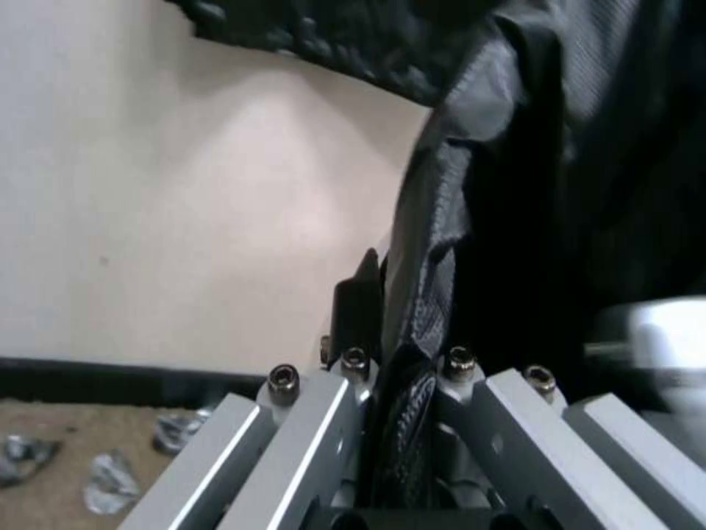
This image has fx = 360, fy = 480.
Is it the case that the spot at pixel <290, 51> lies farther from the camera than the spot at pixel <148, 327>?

No.

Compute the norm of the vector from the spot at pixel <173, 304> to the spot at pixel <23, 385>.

About 195 millimeters.

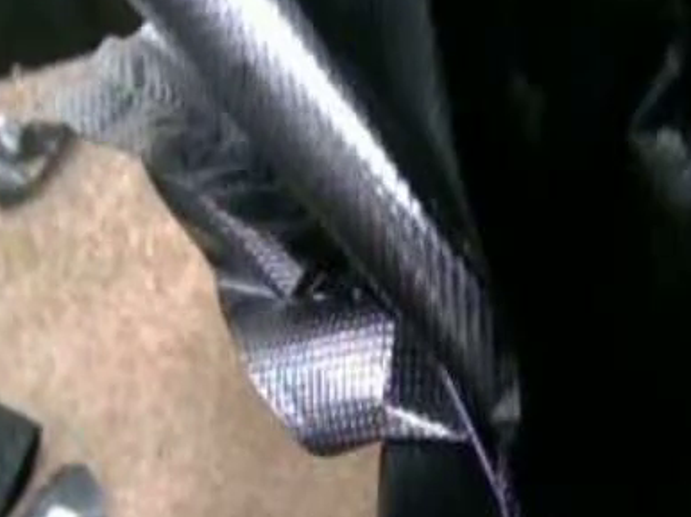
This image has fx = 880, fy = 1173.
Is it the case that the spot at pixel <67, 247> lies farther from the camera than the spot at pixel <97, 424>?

Yes.

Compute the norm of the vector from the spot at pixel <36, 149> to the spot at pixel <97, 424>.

About 148 millimeters.

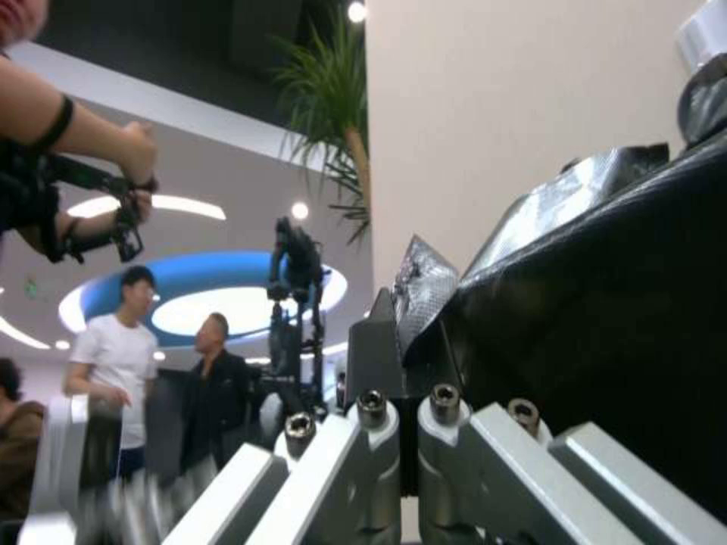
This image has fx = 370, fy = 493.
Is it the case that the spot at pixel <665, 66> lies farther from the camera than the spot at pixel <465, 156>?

No.

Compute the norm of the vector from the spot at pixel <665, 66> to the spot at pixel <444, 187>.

About 304 millimeters.

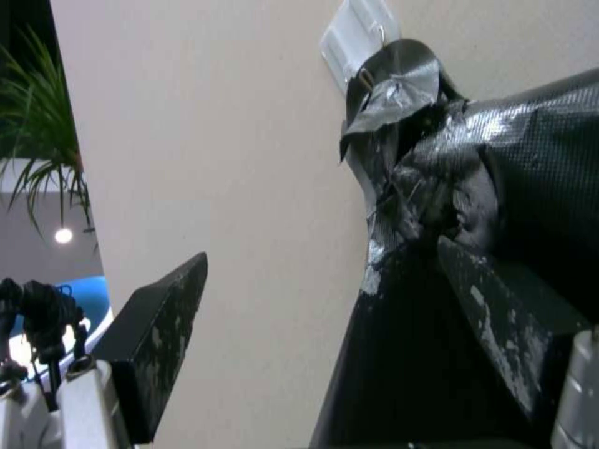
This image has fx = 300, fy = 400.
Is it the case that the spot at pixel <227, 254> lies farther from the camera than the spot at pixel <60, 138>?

No.

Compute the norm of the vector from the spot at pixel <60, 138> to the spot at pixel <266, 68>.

About 1167 millimeters.

